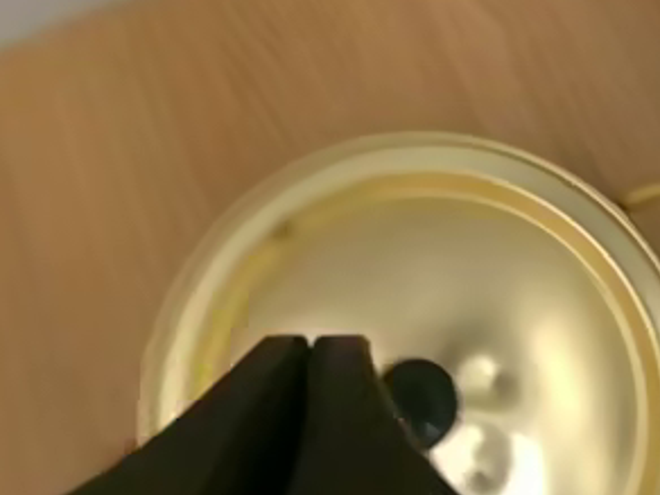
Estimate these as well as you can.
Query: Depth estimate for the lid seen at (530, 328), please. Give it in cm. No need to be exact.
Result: 27 centimetres or so.
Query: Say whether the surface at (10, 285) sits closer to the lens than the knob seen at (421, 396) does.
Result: No
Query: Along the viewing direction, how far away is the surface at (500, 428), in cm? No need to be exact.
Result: Somewhere near 26 centimetres.
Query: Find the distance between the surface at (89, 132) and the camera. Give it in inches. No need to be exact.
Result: 15 inches or so.
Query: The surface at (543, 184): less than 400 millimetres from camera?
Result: Yes
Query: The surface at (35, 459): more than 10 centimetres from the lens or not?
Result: Yes
